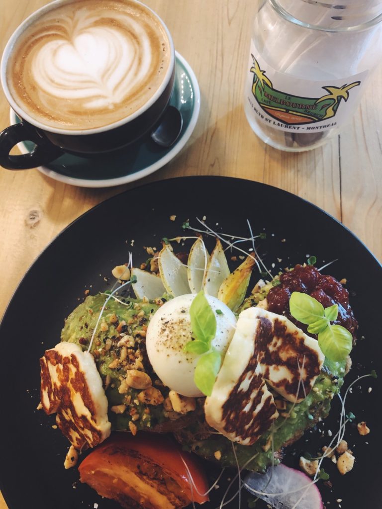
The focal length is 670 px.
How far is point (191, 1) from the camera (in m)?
0.619
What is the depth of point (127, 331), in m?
0.460
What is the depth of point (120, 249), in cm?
52.5
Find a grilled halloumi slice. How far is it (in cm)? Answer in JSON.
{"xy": [257, 366], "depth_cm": 42.2}
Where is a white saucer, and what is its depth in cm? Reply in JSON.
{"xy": [132, 154], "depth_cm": 52.9}
